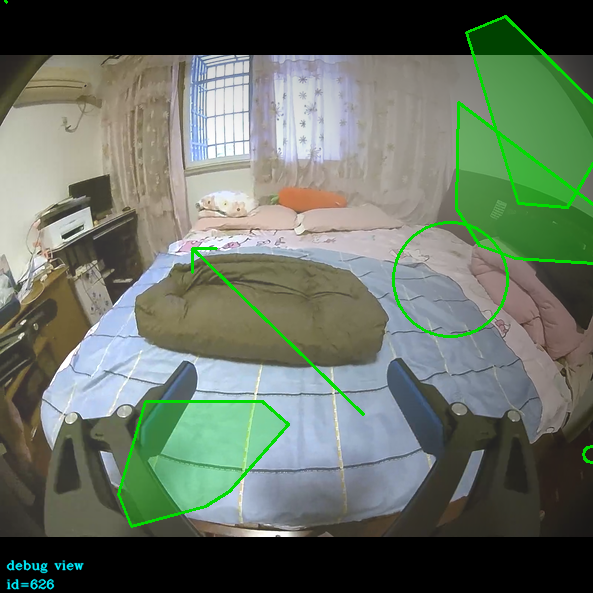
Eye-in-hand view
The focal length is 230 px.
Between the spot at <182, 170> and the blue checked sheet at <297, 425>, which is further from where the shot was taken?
The spot at <182, 170>
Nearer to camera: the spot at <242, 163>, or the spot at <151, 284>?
The spot at <151, 284>
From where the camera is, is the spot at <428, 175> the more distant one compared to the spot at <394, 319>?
Yes
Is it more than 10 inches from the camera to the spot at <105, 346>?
Yes
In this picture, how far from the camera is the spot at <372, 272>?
32.7 inches
